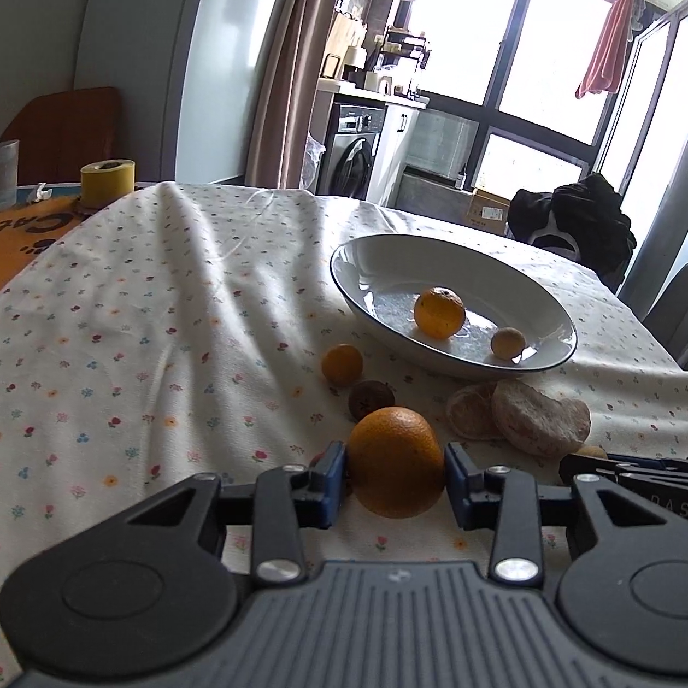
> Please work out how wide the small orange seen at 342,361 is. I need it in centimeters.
~2.5 centimetres.
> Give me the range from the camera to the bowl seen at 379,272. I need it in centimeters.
~35.2 centimetres.
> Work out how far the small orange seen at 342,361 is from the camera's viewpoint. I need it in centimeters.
~24.0 centimetres.
